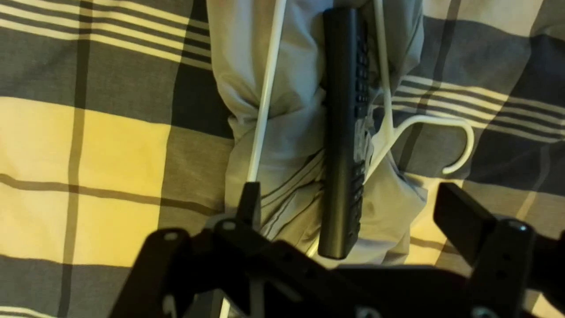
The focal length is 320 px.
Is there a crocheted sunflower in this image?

no

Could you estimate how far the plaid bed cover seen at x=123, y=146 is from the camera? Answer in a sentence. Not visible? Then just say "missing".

The camera depth at the plaid bed cover seen at x=123, y=146 is 307 millimetres.

